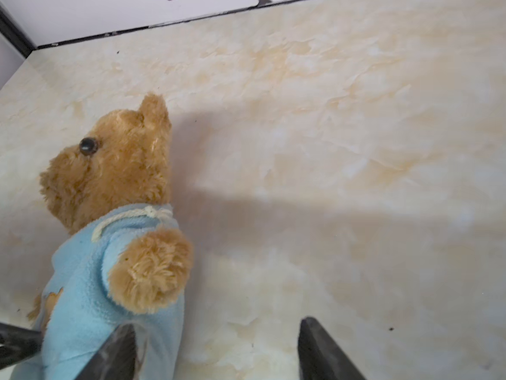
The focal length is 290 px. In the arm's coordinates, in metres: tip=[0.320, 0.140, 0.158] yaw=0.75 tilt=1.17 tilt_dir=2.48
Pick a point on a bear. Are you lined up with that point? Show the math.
Bear: pixel (118, 166)
Where the gripper would land if lowered straight down: (286, 375)
Offset right in the picture: about -0.100 m
Offset up in the picture: about 0.129 m
Picture right, in the arm's axes = (cos(yaw), sin(yaw)) = (cos(0.75), sin(0.75)) = (0.732, 0.682)
Picture up, in the arm's axes = (-sin(yaw), cos(yaw)) = (-0.682, 0.732)
Move = offset right * picture right + offset up * picture up = -0.100 * (0.732, 0.682) + 0.129 * (-0.682, 0.732) = (-0.161, 0.026) m
New position = tip + move = (0.320, 0.140) + (-0.161, 0.026) = (0.159, 0.166) m
Distance to move = sqrt((-0.161)^2 + 0.026^2) = 0.163 m
Lined up (within 0.02 m)? 0.163 >= 0.02, so no
